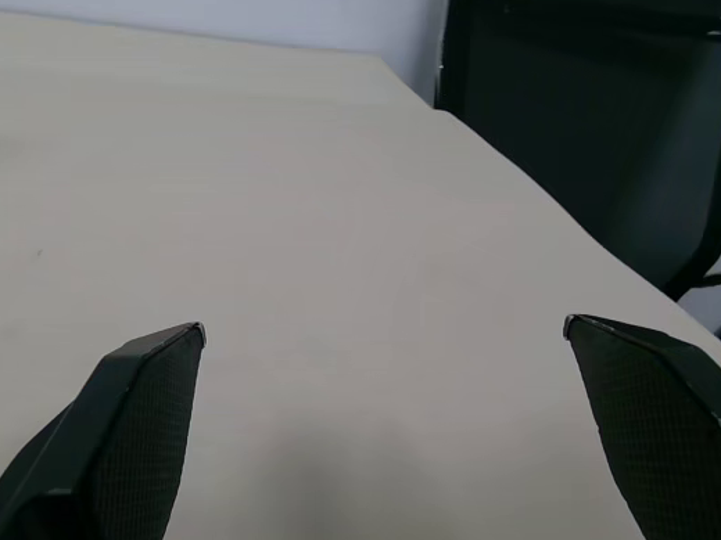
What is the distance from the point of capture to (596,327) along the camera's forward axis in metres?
0.097

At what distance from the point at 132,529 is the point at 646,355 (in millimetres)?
75

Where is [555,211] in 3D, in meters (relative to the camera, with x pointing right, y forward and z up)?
(0.130, 0.377, 0.039)

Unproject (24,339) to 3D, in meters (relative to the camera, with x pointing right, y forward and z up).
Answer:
(-0.112, 0.175, -0.023)

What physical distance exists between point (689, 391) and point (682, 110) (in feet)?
2.774

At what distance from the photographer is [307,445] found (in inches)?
6.03

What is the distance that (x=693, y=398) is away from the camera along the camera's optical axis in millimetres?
71

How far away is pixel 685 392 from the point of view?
0.073 metres

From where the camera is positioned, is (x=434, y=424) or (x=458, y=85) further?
(x=458, y=85)

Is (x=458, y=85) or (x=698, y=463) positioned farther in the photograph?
(x=458, y=85)

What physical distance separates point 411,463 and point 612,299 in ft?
0.554

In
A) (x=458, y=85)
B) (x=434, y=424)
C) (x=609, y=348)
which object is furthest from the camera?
(x=458, y=85)

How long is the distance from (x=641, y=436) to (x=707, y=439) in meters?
0.014

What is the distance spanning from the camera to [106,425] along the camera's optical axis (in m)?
0.063

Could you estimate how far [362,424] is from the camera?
16.6 centimetres

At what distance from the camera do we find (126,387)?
69 mm

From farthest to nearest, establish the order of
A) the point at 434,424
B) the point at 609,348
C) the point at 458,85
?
the point at 458,85, the point at 434,424, the point at 609,348

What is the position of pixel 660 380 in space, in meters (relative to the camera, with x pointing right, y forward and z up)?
(0.042, 0.077, -0.015)

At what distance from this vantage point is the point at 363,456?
0.155 metres

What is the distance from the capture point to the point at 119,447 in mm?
65

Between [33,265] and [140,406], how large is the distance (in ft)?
0.563

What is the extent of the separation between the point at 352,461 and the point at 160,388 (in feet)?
0.287
